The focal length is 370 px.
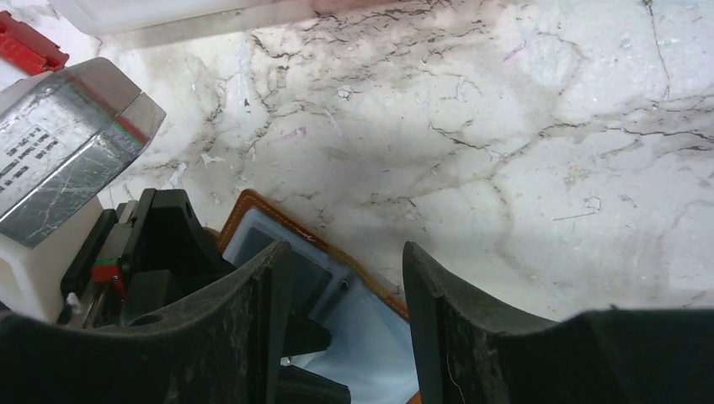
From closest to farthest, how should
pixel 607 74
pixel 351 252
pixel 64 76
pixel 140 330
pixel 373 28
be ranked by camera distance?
pixel 140 330 < pixel 64 76 < pixel 607 74 < pixel 373 28 < pixel 351 252

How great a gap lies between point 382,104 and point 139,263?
128mm

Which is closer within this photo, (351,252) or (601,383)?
(601,383)

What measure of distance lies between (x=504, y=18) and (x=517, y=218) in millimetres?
91

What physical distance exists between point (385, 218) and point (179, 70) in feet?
0.51

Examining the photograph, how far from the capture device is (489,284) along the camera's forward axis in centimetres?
18.6

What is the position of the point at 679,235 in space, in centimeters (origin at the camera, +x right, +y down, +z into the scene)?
(13.7, 1.3, 15.5)

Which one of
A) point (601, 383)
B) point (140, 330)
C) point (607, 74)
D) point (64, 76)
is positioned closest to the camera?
point (601, 383)

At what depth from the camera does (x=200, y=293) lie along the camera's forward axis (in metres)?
0.09

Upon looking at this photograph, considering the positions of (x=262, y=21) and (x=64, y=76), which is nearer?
(x=64, y=76)

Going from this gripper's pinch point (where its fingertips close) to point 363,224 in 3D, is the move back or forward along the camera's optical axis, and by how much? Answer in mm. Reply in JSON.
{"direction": "forward", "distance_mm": 53}

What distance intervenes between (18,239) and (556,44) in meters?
0.20

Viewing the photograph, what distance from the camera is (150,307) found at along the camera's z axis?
10.2cm

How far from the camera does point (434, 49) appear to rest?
0.566 ft

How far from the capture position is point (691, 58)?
0.466 ft

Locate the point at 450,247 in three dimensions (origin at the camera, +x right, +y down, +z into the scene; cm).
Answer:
(4.7, 2.3, 18.9)

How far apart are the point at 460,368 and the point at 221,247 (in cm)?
19.5

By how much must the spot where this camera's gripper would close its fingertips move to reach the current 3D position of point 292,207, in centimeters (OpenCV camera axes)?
(-3.4, -1.7, 6.6)

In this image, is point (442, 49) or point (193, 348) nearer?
point (193, 348)

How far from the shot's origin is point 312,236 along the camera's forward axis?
21.4cm

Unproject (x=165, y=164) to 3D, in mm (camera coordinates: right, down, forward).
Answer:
(-129, -26, 242)

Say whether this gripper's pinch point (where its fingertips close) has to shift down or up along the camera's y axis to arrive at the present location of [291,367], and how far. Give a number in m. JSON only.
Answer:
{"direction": "down", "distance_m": 0.053}

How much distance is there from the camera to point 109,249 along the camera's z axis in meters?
0.12

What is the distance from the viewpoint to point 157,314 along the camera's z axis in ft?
0.25

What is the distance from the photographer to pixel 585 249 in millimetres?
168

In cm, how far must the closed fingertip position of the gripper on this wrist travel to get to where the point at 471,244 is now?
7.2

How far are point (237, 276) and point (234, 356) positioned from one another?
27 millimetres
